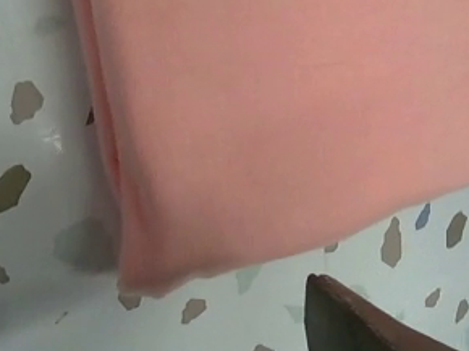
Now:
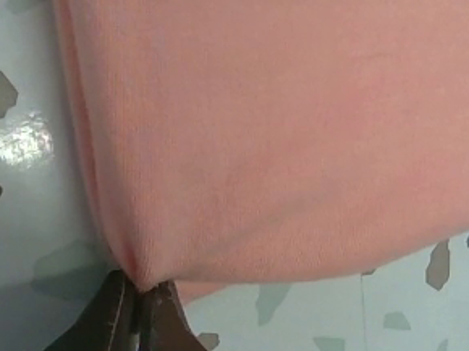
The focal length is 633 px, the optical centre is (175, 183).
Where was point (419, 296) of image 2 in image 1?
[376, 272]
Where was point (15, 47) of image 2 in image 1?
[41, 63]
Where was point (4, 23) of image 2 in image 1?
[33, 44]
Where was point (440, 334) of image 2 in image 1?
[397, 306]
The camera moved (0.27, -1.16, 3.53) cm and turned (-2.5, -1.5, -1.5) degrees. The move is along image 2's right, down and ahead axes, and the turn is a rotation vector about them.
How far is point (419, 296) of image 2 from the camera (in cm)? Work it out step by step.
Same point in image 1: (376, 272)
Lens distortion: small
With the camera's turn undone = (376, 272) rotated by (2.5, 1.5, 1.5) degrees = (391, 250)
Disparity in y = 250 - 296 = -46 px
Pixels from centre = 250 - 183 = 67 px
Depth = (focal length * move down - pixels from centre * move ahead) / disparity = (633 * (-1.16) - 67 * 3.53) / (-46) = (-734.28 - 236.51) / (-46) = -970.79 / (-46) = 21.1 cm
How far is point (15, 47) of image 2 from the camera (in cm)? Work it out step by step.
Same point in image 1: (41, 63)
Lens distortion: small
With the camera's turn undone = (41, 63) rotated by (2.5, 1.5, 1.5) degrees = (61, 32)
Disparity in x = 61 - 15 = 46 px
Pixels from centre = 61 - 175 = -114 px
Depth = (focal length * move right - pixels from centre * move ahead) / disparity = (633 * 0.27 - (-114) * 3.53) / 46 = (170.91 - (-402.42)) / 46 = 573.33 / 46 = 12.5 cm
